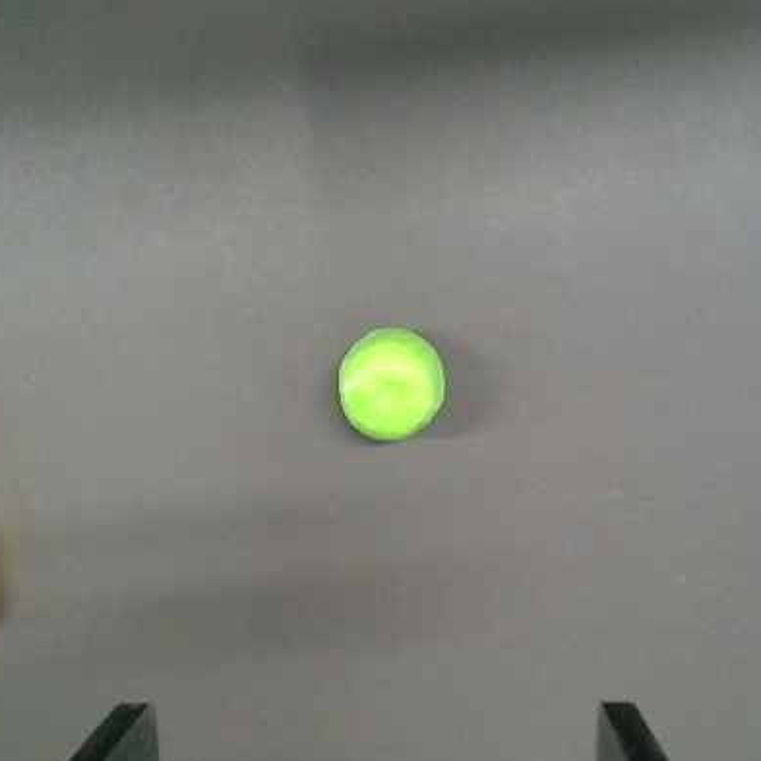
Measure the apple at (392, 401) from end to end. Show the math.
Physical size ≈ 7.6 cm
Edge pixels: (392, 328), (392, 442)
Apparent size = 442 − 328 = 114 px
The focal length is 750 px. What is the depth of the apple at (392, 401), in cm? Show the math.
Depth = focal length × physical size / apparent size = 750 × 7.6 / 114 = 50.0 cm
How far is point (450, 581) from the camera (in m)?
0.594
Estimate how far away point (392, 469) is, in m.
0.575
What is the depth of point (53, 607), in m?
0.615
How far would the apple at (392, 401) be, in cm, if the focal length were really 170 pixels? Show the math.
Depth = focal length × physical size / apparent size = 170 × 7.6 / 114 = 11.3 cm
